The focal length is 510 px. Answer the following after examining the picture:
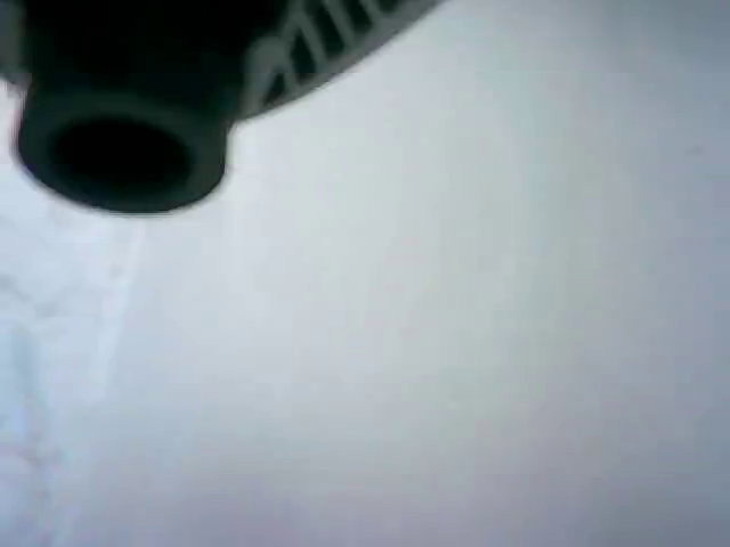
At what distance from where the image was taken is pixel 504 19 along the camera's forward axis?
0.196m

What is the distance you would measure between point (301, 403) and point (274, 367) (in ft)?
0.070

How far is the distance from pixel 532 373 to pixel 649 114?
11.8 cm

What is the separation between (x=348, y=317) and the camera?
0.225 meters

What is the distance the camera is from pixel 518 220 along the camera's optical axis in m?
0.215

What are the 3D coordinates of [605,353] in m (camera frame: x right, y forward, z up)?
(0.101, 0.230, -0.036)

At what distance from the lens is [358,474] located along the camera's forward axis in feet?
0.801

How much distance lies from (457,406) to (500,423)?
2.2 centimetres

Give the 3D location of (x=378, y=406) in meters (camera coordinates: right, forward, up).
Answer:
(0.000, 0.236, -0.061)

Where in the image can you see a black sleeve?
(119, 143)

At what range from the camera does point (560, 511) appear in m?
0.249

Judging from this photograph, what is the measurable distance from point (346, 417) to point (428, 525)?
0.070 meters

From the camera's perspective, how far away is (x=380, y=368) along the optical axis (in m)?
0.231

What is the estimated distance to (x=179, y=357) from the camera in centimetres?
22.9

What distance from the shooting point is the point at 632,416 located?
0.237 m
